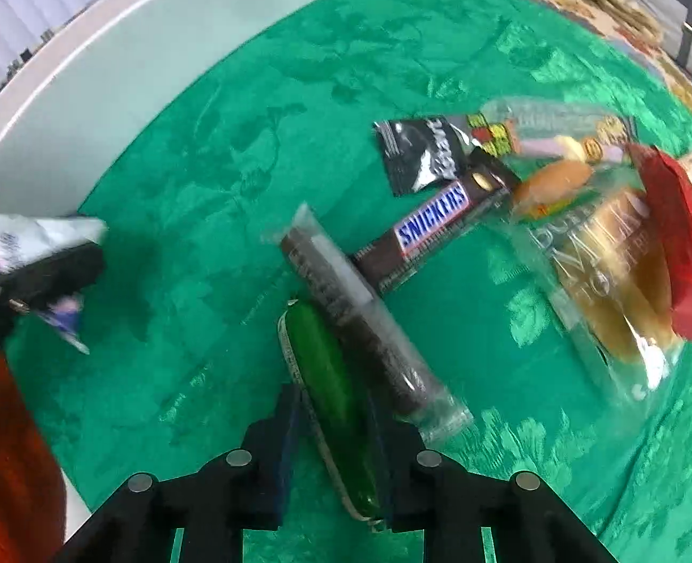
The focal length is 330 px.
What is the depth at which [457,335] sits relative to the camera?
139mm

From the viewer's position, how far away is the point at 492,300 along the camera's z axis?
0.143 meters

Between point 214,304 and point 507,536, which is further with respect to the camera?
point 214,304

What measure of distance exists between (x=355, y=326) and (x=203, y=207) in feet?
0.389

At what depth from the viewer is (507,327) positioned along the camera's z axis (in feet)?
0.453

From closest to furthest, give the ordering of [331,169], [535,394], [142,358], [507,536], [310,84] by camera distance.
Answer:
[507,536] → [535,394] → [142,358] → [331,169] → [310,84]

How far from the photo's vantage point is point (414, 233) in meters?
0.136

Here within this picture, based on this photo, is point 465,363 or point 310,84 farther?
point 310,84

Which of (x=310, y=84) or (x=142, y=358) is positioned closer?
(x=142, y=358)

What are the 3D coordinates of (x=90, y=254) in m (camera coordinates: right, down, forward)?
(-0.121, -0.016, 0.123)

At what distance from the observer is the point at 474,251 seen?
5.97 inches

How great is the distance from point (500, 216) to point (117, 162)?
26.9 cm

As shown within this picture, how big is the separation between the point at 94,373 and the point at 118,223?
100 mm

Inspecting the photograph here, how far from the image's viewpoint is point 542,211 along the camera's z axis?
13.1 cm

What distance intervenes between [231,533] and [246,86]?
26.7cm

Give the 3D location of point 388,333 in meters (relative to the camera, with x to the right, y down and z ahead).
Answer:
(0.015, 0.018, 0.116)

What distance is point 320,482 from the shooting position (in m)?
0.122

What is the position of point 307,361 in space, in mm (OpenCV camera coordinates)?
(-14, 29, 118)

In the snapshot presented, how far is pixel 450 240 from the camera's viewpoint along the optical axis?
14.0 centimetres

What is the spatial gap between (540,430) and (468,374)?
46 millimetres

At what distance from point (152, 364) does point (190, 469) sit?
0.188ft

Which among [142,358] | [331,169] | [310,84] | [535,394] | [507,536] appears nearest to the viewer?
[507,536]

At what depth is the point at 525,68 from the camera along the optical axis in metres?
0.207
